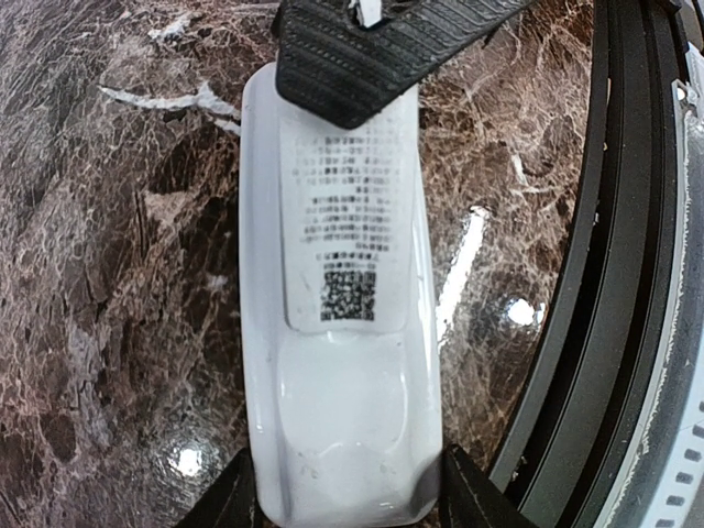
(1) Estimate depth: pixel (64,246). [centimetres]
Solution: 10.2
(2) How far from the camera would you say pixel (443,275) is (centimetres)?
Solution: 11.0
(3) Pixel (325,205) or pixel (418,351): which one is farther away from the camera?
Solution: pixel (418,351)
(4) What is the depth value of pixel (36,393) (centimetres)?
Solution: 9.3
